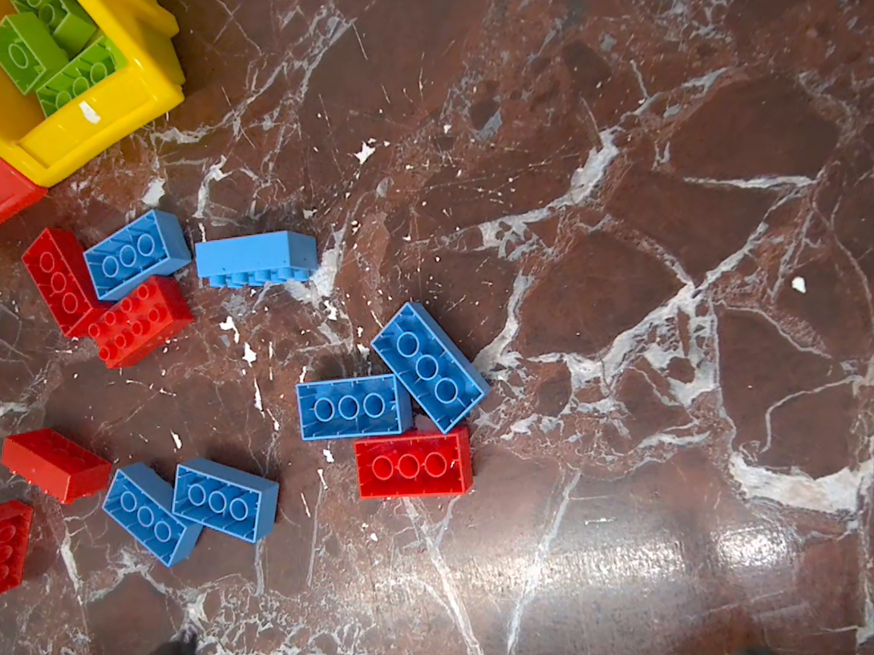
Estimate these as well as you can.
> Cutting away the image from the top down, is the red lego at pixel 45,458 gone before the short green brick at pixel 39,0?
no
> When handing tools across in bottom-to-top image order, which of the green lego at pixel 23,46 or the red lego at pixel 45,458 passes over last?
the green lego
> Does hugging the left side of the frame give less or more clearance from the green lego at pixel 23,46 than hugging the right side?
less
